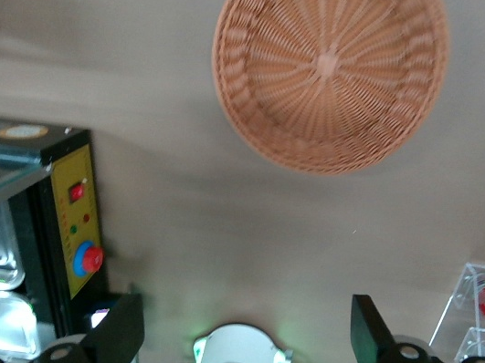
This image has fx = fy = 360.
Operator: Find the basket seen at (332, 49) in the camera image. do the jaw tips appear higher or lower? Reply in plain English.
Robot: In the camera image, the jaw tips appear lower than the basket seen at (332, 49).
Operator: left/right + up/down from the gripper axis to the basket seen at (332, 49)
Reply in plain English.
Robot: To center the basket seen at (332, 49) on the tool axis, the gripper moves 90 mm to the right and 183 mm up.
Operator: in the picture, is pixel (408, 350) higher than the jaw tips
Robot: No.
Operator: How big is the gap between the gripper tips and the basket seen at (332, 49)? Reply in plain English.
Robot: Measured from the fingertips, the basket seen at (332, 49) is 408 mm away.
